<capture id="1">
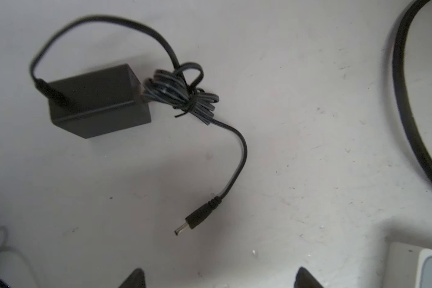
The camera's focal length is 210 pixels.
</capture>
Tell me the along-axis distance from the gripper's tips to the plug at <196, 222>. approx. 4.4 centimeters
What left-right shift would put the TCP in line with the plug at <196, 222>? left: 1.3 centimeters
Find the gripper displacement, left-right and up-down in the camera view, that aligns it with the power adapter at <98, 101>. left: 7.0 centimeters, up: 6.1 centimeters
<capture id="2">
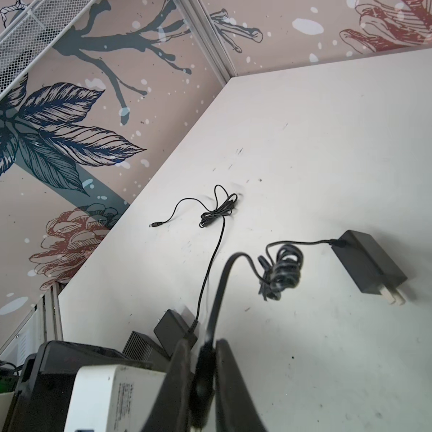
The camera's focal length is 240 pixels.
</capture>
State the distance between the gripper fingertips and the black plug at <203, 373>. approx. 1.2 centimeters
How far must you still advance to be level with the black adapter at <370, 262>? approx. 11.0 centimeters
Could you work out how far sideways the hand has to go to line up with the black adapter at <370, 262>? right: 15.1 centimeters
